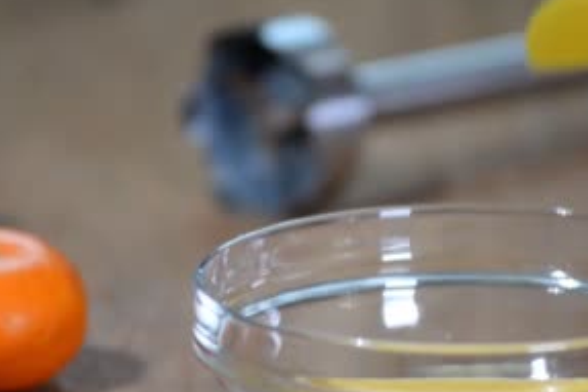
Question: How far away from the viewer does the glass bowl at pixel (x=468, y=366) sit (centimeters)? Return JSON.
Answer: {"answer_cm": 69.3}

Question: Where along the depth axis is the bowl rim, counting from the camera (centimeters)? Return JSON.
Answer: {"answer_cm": 67.8}

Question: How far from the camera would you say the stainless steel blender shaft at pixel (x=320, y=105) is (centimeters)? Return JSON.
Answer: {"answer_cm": 104.5}

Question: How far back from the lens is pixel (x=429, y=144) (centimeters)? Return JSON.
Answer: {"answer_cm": 114.9}

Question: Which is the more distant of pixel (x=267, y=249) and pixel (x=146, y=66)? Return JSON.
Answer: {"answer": "pixel (x=146, y=66)"}

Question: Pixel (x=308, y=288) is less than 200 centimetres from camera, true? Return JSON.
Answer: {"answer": true}

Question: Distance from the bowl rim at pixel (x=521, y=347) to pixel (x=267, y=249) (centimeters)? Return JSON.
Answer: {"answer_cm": 12.6}

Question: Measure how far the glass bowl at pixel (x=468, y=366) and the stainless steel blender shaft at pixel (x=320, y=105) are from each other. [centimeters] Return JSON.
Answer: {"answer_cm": 36.3}

